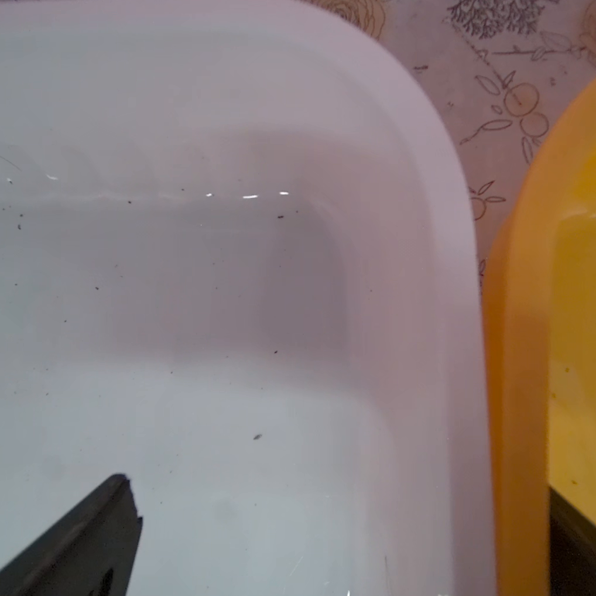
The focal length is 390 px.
Please say distance from gripper finger tip until the white storage box @ (444, 217). Give it in mm. No need to be exact. Number only.
66

